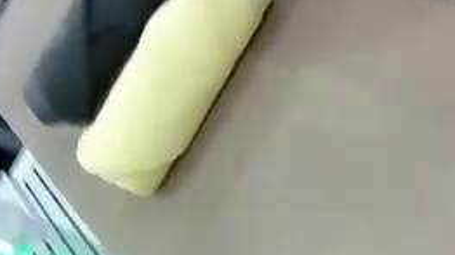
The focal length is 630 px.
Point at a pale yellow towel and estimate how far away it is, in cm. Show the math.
Pixel: (197, 35)
Edge pixels: (135, 52), (214, 99)
Apparent size = √((214 − 135)² + (99 − 52)²) = 92 px
Real size ≈ 7.8 cm
Depth = focal length × real size / apparent size = 630 × 7.8 / 92 = 53.4 cm
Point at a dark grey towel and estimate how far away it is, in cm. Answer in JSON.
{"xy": [77, 70], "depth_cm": 65.0}
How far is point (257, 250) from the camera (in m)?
0.455
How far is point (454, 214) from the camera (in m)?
0.355
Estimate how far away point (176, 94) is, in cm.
51.2
